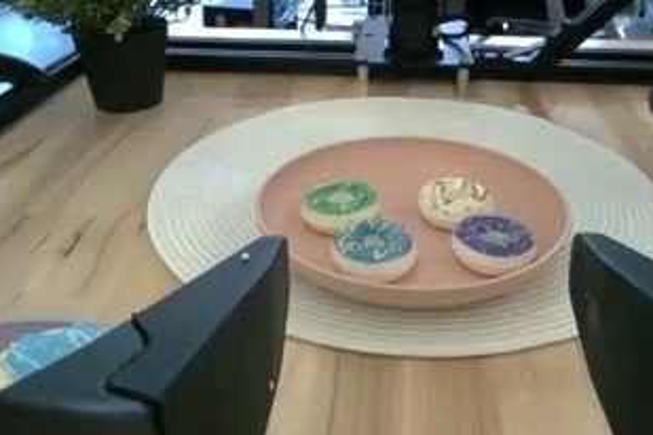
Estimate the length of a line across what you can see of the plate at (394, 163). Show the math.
Physical span ≈ 18.5 cm
Edges: (260, 222), (569, 222)
Span in pixels = 569 - 260 = 309 px
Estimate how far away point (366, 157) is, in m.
0.52
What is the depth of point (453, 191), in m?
0.47
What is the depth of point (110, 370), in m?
0.06
